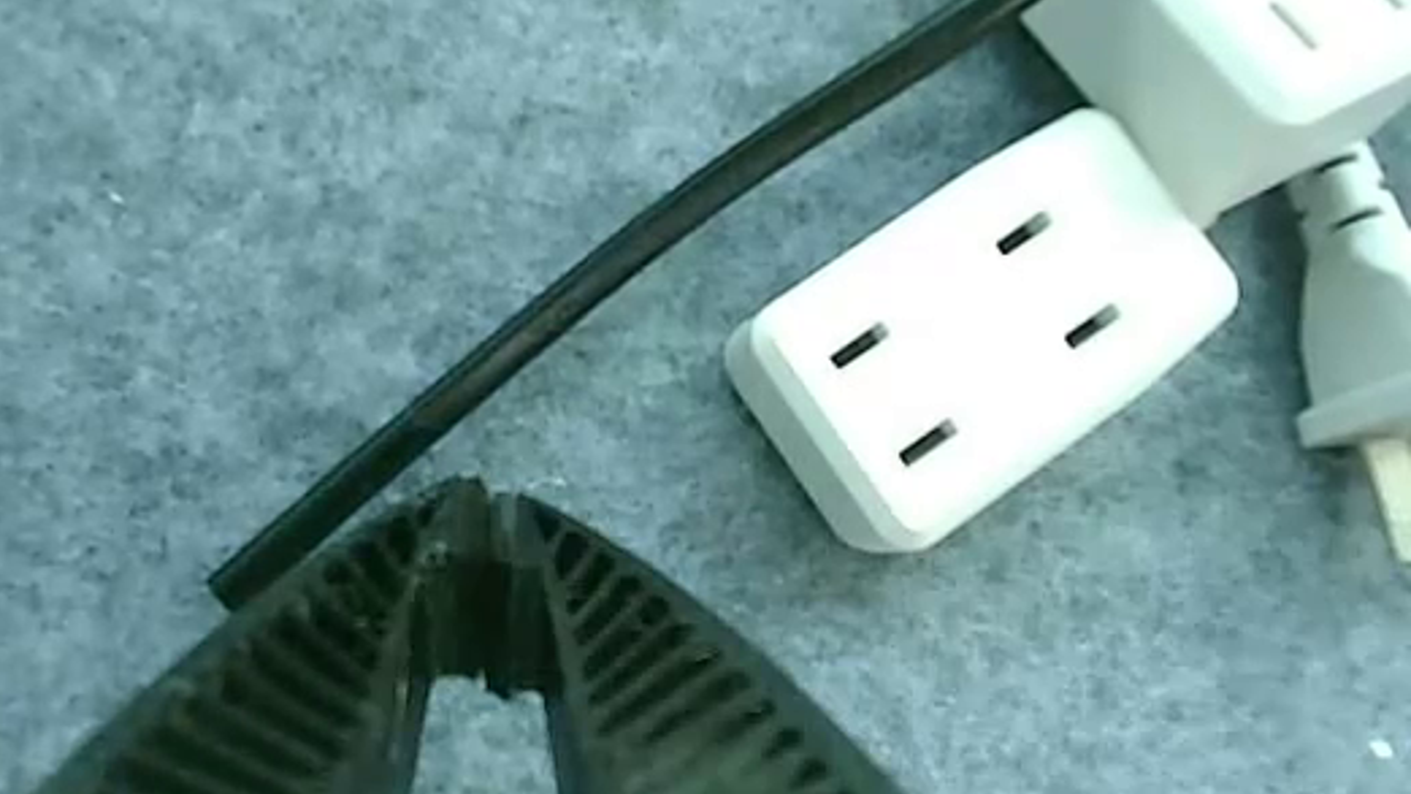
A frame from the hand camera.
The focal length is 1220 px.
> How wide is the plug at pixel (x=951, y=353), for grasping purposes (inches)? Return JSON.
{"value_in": 1.1}
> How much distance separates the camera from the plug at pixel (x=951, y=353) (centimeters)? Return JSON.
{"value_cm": 12.1}
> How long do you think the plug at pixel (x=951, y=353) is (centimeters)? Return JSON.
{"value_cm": 4.8}
